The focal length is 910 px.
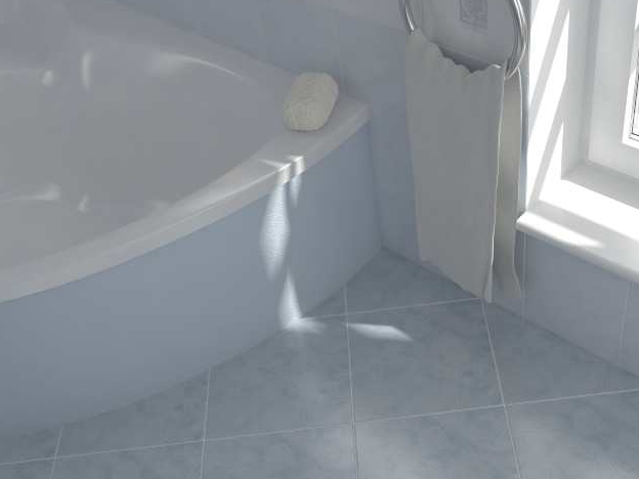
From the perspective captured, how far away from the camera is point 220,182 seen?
1949 mm

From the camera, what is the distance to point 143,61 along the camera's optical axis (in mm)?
2458

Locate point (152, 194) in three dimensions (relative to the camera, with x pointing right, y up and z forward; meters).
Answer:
(-0.47, 0.12, 2.58)

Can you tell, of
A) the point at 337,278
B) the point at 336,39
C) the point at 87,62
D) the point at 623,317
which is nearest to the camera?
the point at 623,317

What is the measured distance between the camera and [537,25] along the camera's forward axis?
165 centimetres

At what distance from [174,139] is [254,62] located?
0.34 meters

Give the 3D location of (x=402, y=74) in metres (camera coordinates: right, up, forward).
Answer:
(0.18, 0.35, 1.95)

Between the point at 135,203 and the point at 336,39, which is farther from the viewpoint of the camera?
the point at 135,203

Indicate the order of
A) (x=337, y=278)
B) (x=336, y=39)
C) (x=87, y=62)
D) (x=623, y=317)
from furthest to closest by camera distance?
(x=87, y=62), (x=337, y=278), (x=336, y=39), (x=623, y=317)

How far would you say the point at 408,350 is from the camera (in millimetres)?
2113

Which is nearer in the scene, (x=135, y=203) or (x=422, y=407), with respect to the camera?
(x=422, y=407)

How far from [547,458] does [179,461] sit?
0.79 meters

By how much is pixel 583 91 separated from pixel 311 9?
24.5 inches

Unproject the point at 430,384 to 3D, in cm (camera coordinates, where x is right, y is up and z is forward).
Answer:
(25, -33, 203)

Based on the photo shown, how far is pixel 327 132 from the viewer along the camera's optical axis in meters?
2.03

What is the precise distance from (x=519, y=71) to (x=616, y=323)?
0.60 m

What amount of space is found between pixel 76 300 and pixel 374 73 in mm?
800

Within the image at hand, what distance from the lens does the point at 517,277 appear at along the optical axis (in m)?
2.06

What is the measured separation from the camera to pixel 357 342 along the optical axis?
7.07 feet

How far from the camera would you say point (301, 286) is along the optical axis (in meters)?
2.19

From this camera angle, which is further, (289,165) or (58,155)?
(58,155)

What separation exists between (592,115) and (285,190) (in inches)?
26.6

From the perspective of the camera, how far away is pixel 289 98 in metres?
2.02
